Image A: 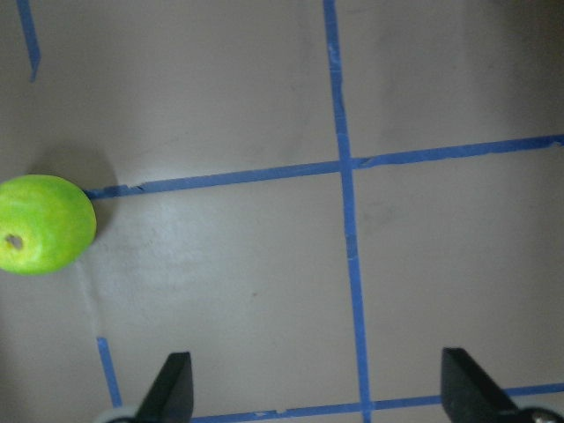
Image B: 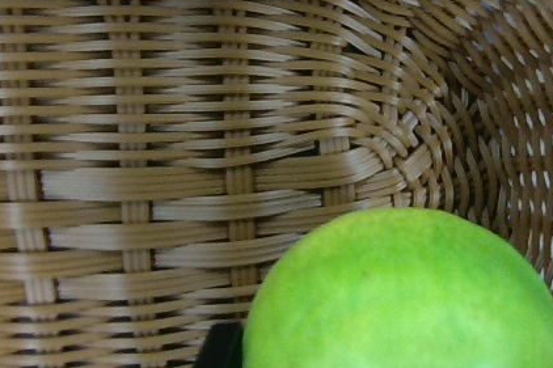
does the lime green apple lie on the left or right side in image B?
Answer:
right
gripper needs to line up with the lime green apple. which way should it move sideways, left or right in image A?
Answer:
left
